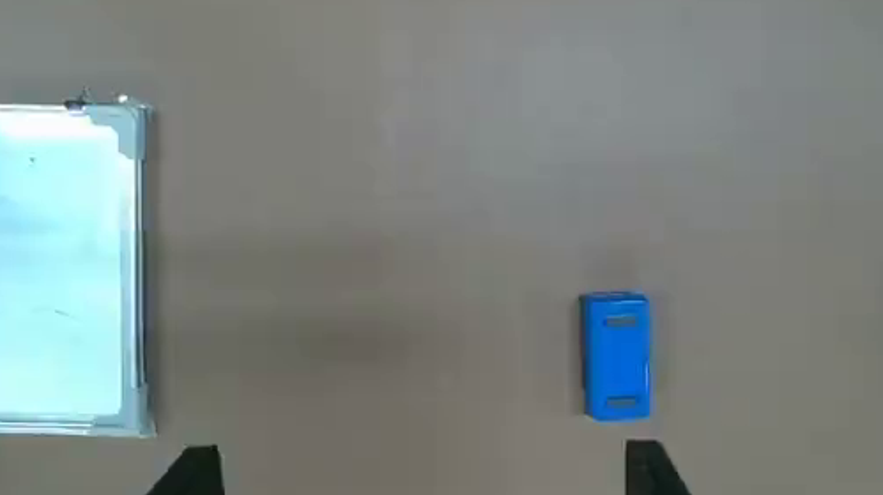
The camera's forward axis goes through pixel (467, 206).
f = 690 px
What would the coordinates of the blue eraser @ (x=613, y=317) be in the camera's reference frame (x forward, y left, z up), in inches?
23.2, -4.9, -3.8
